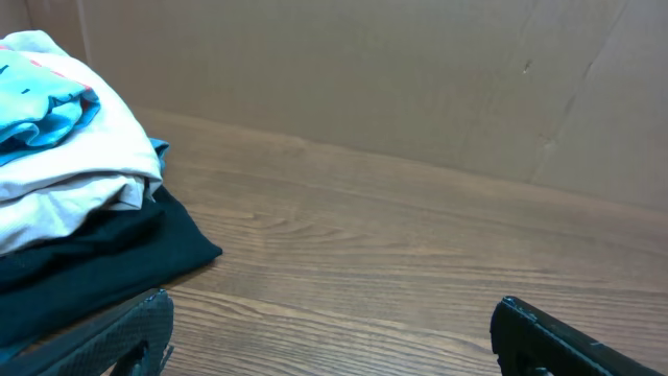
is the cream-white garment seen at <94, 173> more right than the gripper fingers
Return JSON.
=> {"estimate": false}
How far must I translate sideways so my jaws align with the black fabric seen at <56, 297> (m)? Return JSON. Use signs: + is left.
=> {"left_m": 0.19}
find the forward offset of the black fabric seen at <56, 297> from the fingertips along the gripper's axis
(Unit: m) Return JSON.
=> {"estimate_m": 0.10}
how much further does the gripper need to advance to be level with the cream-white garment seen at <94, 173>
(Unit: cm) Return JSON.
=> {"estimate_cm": 16}
